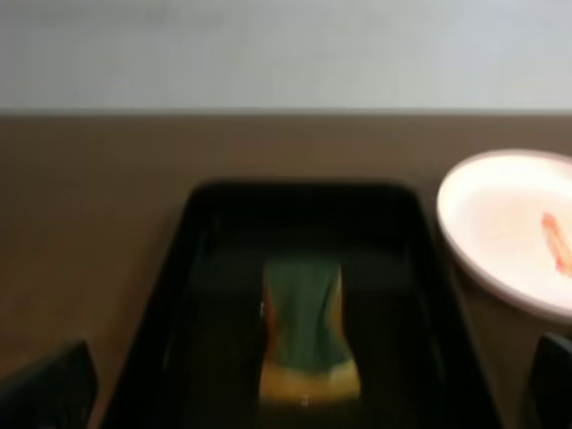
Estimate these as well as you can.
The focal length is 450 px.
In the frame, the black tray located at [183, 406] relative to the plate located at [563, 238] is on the left.
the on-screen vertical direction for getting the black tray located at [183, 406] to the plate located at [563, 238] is up
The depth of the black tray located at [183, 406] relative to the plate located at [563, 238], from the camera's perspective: closer.
